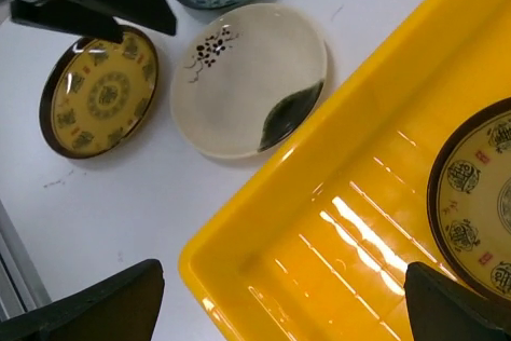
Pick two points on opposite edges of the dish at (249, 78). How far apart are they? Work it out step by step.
Real span ≈ 15.1 cm
Edges: (188, 140), (309, 19)
Apparent span = √((309 − 188)² + (140 − 19)²) = 171 px
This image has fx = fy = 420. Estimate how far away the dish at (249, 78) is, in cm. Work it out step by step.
Distance from the camera = focal length × real span ÷ apparent span = 420 × 15.1 ÷ 171 = 37.1 cm
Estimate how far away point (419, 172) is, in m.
0.315
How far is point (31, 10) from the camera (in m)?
0.308
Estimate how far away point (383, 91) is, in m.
0.300
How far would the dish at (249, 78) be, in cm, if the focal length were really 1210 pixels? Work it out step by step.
Distance from the camera = focal length × real span ÷ apparent span = 1210 × 15.1 ÷ 171 = 106.8 cm
